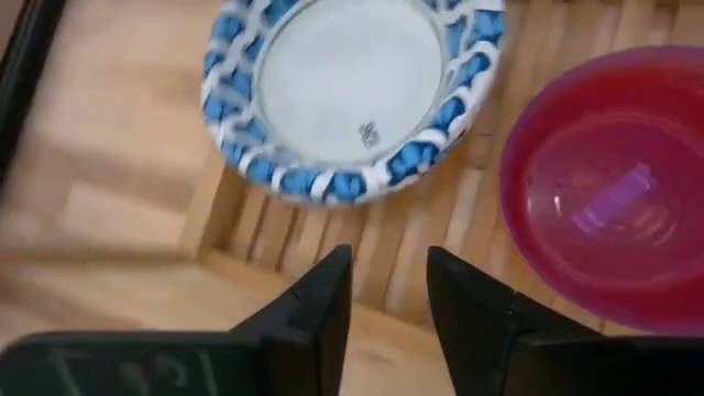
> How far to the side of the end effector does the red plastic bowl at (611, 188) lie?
124 millimetres to the right
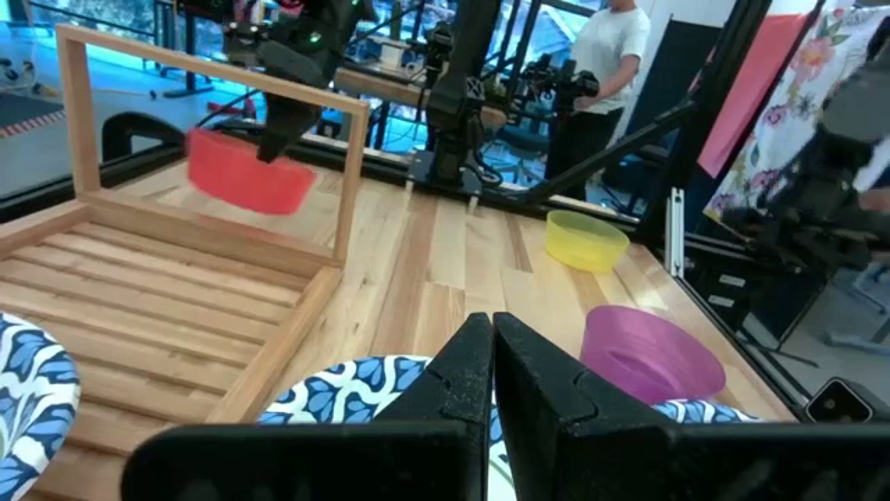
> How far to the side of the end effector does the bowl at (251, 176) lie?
202 millimetres to the left
